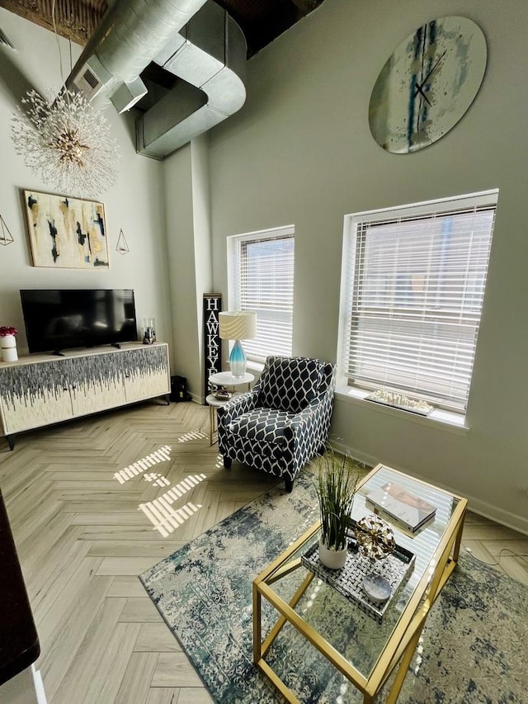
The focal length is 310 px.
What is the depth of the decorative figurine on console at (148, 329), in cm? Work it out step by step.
Edges: (149, 318), (149, 344)
Physical span ≈ 32.2 cm
Span in the image = 344 − 318 = 26 px
Distance = focal length × physical span / span in the image = 310 × 32.2 / 26 = 383.9 cm
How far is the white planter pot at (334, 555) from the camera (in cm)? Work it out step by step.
Edges: (320, 540), (342, 568)
Physical span ≈ 14.3 cm
Span in the image = √((342 − 320)² + (568 − 540)²) = 36 px
Distance = focal length × physical span / span in the image = 310 × 14.3 / 36 = 123.1 cm
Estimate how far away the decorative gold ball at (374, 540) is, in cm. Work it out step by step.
Edges: (374, 514), (374, 560)
Physical span ≈ 19.0 cm
Span in the image = 560 − 514 = 46 px
Distance = focal length × physical span / span in the image = 310 × 19.0 / 46 = 128.0 cm
